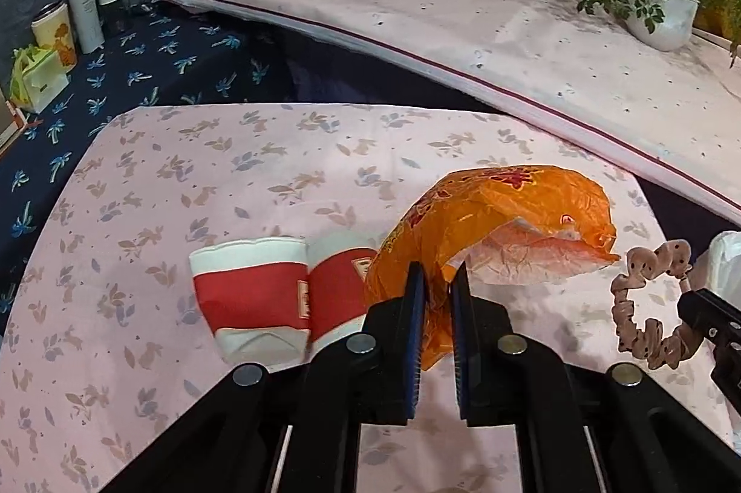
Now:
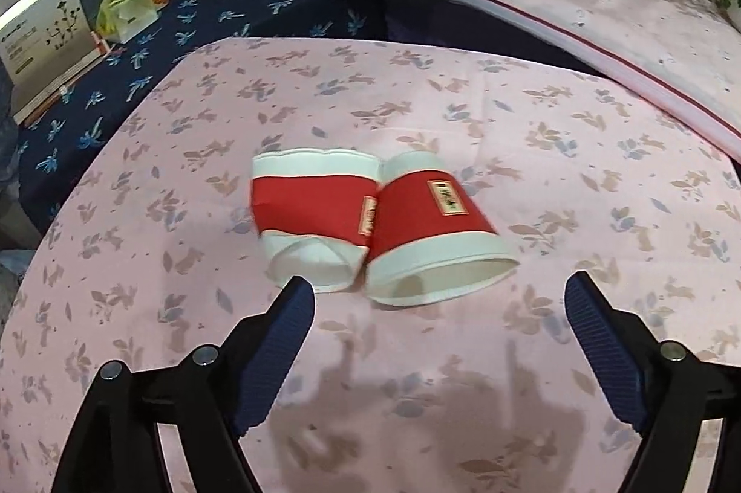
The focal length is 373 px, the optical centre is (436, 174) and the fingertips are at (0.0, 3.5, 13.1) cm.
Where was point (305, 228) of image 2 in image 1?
[252, 321]
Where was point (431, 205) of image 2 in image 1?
[358, 284]
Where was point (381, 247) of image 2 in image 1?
[321, 329]
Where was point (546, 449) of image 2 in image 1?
[498, 469]
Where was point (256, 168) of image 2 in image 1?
[193, 263]
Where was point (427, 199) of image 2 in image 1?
[354, 279]
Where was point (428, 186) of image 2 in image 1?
[352, 265]
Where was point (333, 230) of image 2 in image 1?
[277, 319]
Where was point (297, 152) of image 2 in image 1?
[229, 245]
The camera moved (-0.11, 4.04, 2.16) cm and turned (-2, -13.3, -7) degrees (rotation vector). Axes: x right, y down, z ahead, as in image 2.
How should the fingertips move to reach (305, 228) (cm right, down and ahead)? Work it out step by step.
In image 1: (252, 321)
Lens distortion: too large to triangulate
Estimated depth: about 19.4 cm
Right of the camera: about -7.2 cm
Down from the camera: about 2.9 cm
Offset = (right, down, depth) - fingertips = (-7.2, 2.9, 19.4) - (0.0, 3.5, 13.1) = (-7.2, -0.6, 6.3) cm
Between the fingers? no
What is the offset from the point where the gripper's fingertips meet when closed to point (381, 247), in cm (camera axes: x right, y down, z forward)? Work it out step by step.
In image 1: (321, 329)
Lens distortion: too large to triangulate
Estimated depth: about 19.9 cm
Right of the camera = (x - centre x) * depth / focal length = (381 - 436) * 19.9 / 373 = -2.9 cm
Down from the camera = (y - centre y) * depth / focal length = (247 - 174) * 19.9 / 373 = 3.9 cm
Offset = (right, down, depth) - fingertips = (-2.9, 3.9, 19.9) - (0.0, 3.5, 13.1) = (-2.9, 0.4, 6.8) cm
Between the fingers? no
